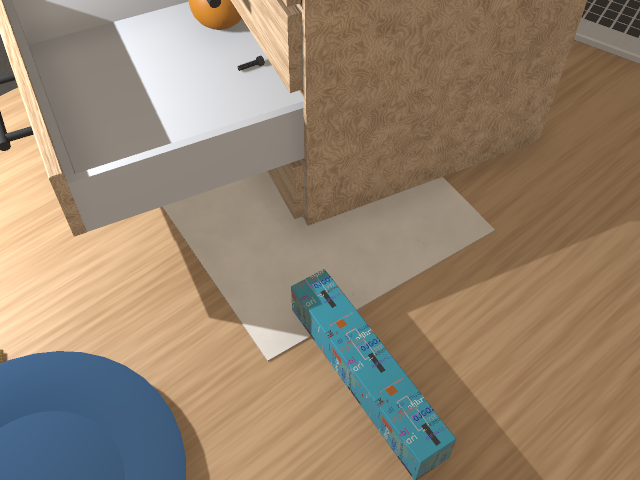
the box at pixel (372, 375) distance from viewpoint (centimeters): 65.5
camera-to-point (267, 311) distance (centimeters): 74.5
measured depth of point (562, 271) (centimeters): 77.7
